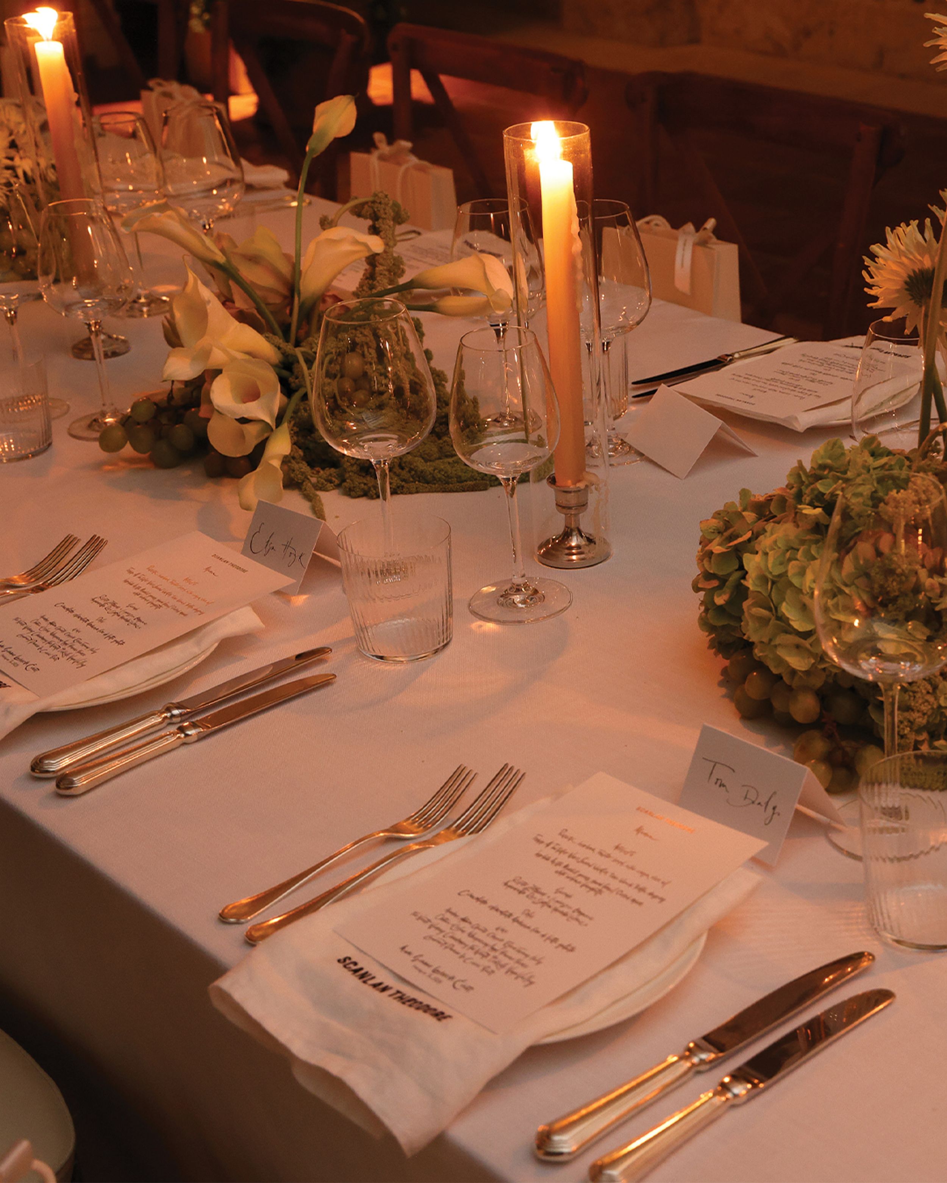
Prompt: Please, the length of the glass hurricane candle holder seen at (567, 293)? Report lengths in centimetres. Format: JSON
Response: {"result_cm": 33.6}

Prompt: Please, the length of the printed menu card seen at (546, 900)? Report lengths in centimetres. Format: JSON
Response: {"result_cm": 22.1}

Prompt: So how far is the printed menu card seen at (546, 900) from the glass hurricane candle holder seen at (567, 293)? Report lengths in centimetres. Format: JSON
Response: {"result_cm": 53.2}

